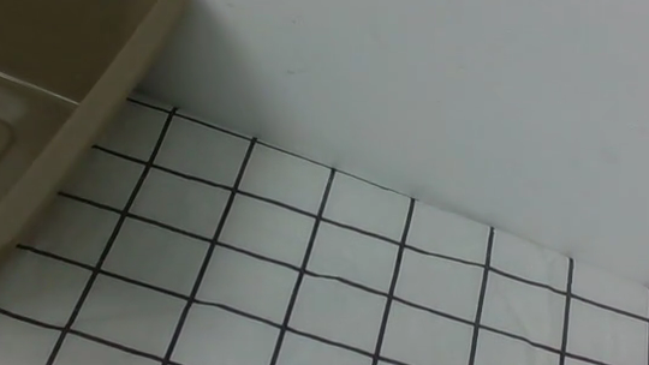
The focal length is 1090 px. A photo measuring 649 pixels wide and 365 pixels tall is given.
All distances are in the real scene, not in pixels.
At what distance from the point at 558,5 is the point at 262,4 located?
0.152 m

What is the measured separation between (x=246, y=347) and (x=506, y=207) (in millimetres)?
178

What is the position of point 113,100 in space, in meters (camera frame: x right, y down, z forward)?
(-0.094, -0.036, 0.492)

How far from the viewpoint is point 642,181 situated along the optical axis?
57.5 centimetres

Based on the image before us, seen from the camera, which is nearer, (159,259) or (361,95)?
(159,259)

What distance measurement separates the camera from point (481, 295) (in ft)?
1.919

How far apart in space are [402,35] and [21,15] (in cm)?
20.6

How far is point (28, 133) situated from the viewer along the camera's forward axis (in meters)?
0.593

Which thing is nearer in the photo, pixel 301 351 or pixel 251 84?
pixel 301 351

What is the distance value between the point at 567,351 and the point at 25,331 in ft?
0.904

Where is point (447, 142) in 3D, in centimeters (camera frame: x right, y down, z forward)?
(6.7, -2.2, 59.5)

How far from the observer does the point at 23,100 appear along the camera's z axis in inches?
23.99

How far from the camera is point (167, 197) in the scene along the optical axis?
0.583 meters

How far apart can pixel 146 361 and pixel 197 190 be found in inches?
4.59

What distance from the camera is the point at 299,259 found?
0.572 metres

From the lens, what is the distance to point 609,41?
528 millimetres

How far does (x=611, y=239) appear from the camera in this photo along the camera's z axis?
0.605 meters

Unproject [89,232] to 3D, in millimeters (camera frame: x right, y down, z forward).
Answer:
(-119, 25, 554)

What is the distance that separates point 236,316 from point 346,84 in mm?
141

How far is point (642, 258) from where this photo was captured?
60.7cm
